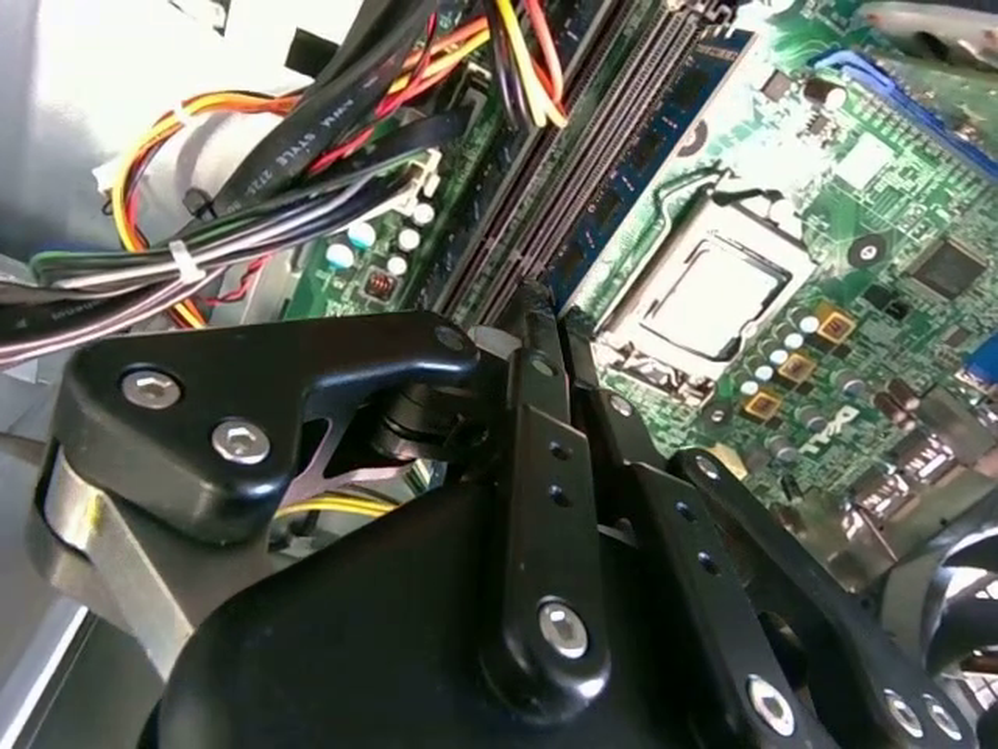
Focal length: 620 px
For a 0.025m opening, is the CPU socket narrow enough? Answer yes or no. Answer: No.
